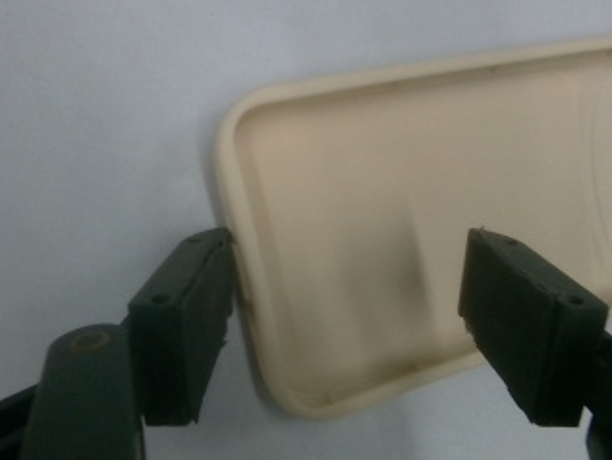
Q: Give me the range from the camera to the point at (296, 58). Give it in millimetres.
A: That's 110 millimetres.
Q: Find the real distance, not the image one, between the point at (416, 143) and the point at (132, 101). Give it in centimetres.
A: approx 8 centimetres
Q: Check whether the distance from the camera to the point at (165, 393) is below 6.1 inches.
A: Yes
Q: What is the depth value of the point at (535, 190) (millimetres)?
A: About 134 millimetres from the camera.
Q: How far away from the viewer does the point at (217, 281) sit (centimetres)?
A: The point at (217, 281) sits about 8 centimetres away.
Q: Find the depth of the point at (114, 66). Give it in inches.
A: 4 inches from the camera.
